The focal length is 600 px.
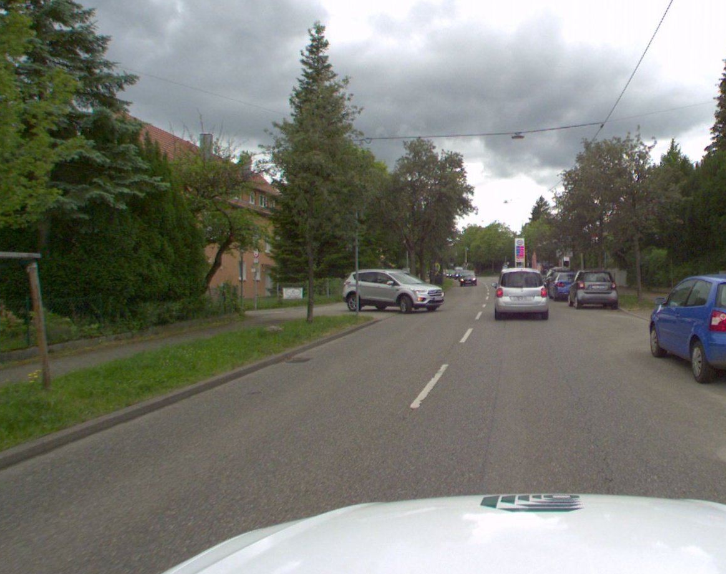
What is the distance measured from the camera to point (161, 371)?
10.2 metres

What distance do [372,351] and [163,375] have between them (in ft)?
13.0

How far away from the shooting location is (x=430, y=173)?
4019cm

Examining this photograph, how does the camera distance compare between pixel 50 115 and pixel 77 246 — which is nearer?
pixel 50 115

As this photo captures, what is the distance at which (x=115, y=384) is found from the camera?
885 centimetres

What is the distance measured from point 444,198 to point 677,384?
36.8 meters

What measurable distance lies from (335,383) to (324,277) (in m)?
30.8

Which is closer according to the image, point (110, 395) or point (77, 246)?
point (110, 395)

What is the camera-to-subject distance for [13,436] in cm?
683

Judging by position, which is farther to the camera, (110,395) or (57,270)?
(57,270)

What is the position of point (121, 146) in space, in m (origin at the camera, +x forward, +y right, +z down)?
(15.11, -5.03, -3.10)

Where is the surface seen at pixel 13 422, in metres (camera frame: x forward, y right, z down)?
(7.19, -3.29, 1.31)

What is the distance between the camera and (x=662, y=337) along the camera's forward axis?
9.22 meters

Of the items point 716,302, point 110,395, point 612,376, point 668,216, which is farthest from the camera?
point 668,216

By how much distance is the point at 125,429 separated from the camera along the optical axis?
7295 mm

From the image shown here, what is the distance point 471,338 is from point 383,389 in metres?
5.64

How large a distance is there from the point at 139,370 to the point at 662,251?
27.6m

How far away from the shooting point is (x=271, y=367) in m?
11.3

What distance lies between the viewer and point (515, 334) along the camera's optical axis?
13270 mm

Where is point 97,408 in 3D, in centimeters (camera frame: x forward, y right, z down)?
(791, -282, 134)

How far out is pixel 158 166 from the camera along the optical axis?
16.6 meters

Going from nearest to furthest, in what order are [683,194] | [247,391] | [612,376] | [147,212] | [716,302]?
1. [716,302]
2. [612,376]
3. [247,391]
4. [147,212]
5. [683,194]

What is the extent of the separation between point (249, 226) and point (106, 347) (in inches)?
318
